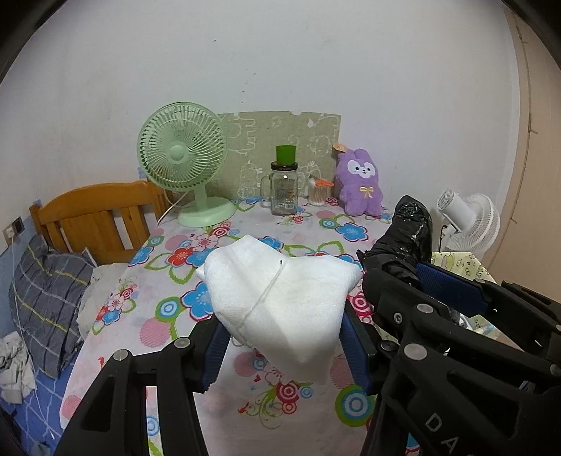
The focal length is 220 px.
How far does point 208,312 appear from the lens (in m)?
0.316

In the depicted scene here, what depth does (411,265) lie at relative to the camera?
10.8cm

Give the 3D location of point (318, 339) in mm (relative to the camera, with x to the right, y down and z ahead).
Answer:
(17, 50, 89)

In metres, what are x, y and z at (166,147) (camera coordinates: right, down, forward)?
(-0.243, -0.176, 0.404)

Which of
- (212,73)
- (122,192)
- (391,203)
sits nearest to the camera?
(212,73)

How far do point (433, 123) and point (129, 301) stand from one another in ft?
3.432

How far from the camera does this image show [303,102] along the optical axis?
1.927 feet

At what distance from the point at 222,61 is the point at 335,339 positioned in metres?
0.719

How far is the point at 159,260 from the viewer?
430mm

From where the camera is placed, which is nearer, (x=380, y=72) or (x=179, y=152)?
(x=179, y=152)

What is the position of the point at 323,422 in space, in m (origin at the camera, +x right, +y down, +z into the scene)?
(0.047, 0.213, 0.168)

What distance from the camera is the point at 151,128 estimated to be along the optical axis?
386 millimetres

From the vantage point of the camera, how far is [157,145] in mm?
402

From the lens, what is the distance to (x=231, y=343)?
267mm

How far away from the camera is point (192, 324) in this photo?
29.2 cm

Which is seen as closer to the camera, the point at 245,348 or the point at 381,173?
the point at 245,348

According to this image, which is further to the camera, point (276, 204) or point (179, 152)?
point (276, 204)

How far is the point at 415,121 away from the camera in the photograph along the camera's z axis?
0.609 meters

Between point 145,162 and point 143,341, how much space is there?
0.387 m

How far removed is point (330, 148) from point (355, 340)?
0.675 metres

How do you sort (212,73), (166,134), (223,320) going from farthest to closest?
1. (212,73)
2. (166,134)
3. (223,320)

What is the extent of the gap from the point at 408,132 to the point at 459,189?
1.324 feet

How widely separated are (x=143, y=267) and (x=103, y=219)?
0.507m
